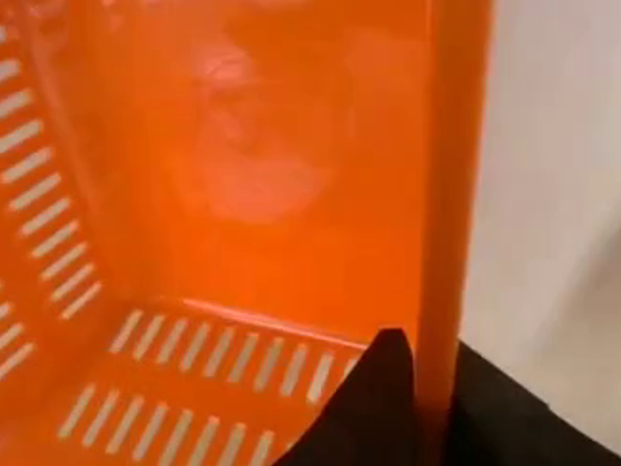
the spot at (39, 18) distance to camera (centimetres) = 18
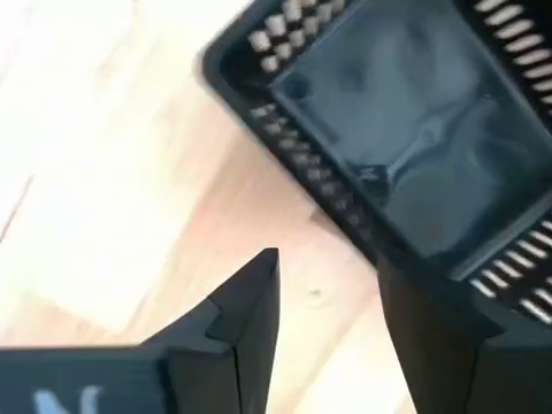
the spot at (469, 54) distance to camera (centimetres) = 15
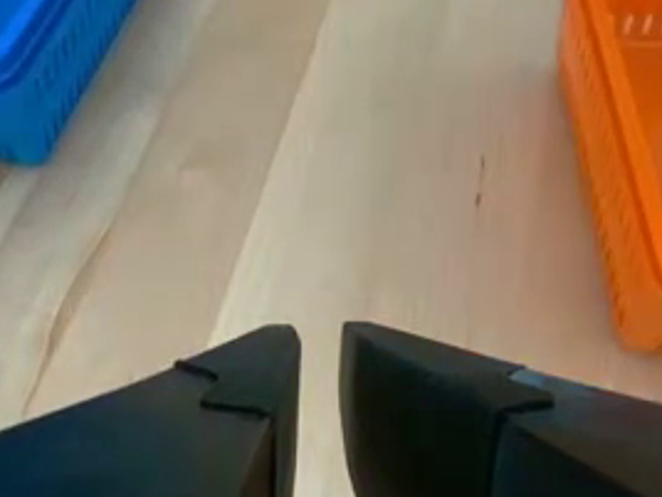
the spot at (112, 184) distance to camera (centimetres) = 30
